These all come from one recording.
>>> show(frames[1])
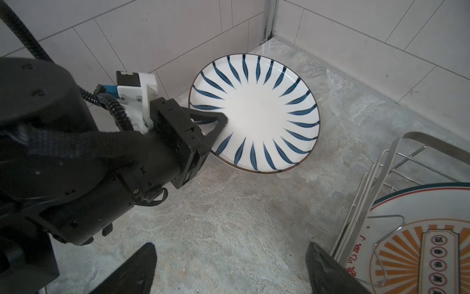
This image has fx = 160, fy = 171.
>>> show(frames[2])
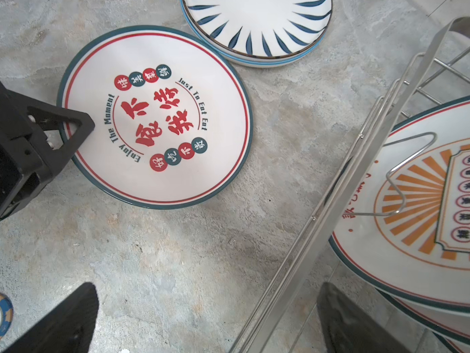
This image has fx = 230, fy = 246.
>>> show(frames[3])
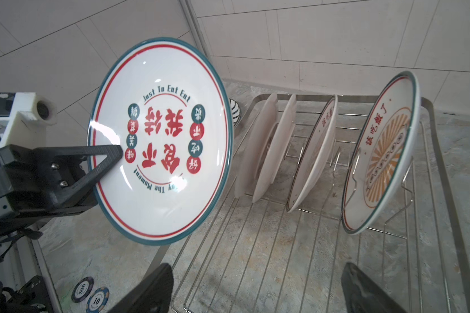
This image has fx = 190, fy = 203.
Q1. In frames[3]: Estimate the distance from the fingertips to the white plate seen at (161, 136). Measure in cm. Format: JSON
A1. {"answer_cm": 17.5}

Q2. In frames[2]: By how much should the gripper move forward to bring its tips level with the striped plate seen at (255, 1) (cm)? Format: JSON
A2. {"answer_cm": 31.0}

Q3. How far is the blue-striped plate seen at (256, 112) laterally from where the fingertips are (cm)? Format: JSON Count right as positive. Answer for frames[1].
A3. {"right_cm": 5.5}

